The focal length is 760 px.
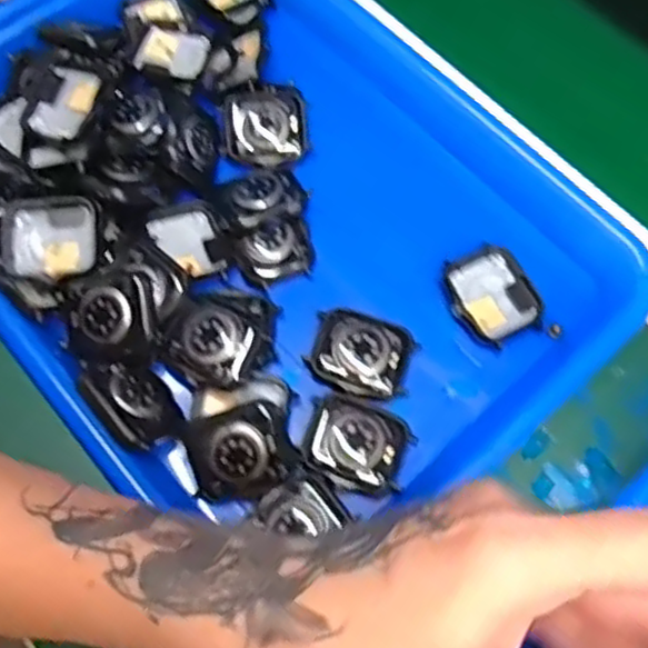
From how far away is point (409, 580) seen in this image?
0.21 m

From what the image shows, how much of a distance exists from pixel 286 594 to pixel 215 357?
13.0cm

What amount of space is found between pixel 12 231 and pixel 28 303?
1.63 inches

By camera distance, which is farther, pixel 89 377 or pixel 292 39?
pixel 292 39

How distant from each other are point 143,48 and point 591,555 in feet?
1.08

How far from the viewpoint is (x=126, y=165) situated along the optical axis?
1.186 ft

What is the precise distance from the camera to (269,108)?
15.20 inches

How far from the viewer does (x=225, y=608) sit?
0.23m

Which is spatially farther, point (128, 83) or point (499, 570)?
point (128, 83)

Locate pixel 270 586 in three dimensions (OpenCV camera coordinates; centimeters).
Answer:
(-1.6, 7.6, 22.9)

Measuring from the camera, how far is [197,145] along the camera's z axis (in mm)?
369

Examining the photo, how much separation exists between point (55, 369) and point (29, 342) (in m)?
0.02

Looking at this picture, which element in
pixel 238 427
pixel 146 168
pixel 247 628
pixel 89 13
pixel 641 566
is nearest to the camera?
pixel 641 566

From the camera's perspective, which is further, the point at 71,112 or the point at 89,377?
the point at 71,112

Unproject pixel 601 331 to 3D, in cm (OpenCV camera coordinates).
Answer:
(12.5, 0.3, 35.0)

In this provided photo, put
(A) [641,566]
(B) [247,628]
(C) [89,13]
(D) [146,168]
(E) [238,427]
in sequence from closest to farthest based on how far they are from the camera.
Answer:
1. (A) [641,566]
2. (B) [247,628]
3. (E) [238,427]
4. (D) [146,168]
5. (C) [89,13]

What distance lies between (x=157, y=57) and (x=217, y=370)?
0.18 m

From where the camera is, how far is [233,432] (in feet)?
1.05

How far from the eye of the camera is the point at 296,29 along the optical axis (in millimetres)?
419

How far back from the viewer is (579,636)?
22.8cm

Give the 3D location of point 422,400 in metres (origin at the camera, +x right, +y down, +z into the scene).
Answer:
(0.045, 0.035, 0.354)

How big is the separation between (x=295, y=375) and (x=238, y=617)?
142 millimetres

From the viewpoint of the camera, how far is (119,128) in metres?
0.36
